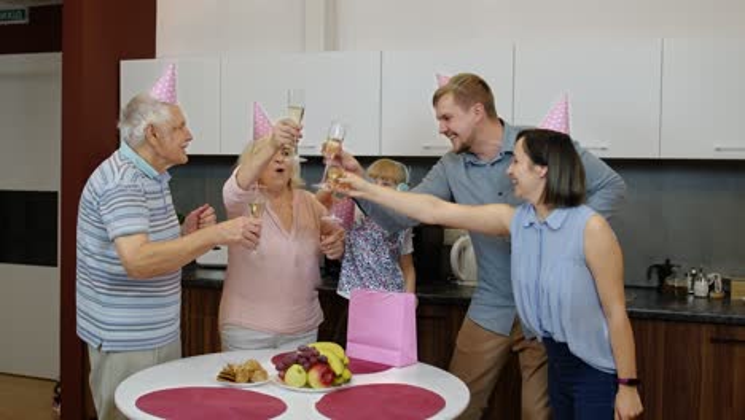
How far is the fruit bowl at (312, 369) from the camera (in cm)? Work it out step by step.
Edge pixels: (277, 374), (349, 360)
Actual span ≈ 19.7 cm
Span in pixels = √((349 - 277)² + (374 - 360)²) = 73 px
Focal length ≈ 810 px
Distance from the camera = focal length × actual span / span in pixels = 810 × 19.7 / 73 = 218.6 cm
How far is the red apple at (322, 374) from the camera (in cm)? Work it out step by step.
Edge pixels: (306, 376), (335, 376)
Actual span ≈ 7.6 cm
Span in pixels = 335 - 306 = 29 px
Distance from the camera = focal length × actual span / span in pixels = 810 × 7.6 / 29 = 212.3 cm
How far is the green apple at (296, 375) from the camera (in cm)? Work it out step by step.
Edge pixels: (295, 364), (295, 387)
Actual span ≈ 6.3 cm
Span in pixels = 387 - 364 = 23 px
Distance from the camera = focal length × actual span / span in pixels = 810 × 6.3 / 23 = 221.9 cm
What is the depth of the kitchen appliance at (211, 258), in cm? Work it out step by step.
Edge pixels: (195, 261), (227, 261)
Actual span ≈ 16.8 cm
Span in pixels = 227 - 195 = 32 px
Distance from the camera = focal length × actual span / span in pixels = 810 × 16.8 / 32 = 425.2 cm
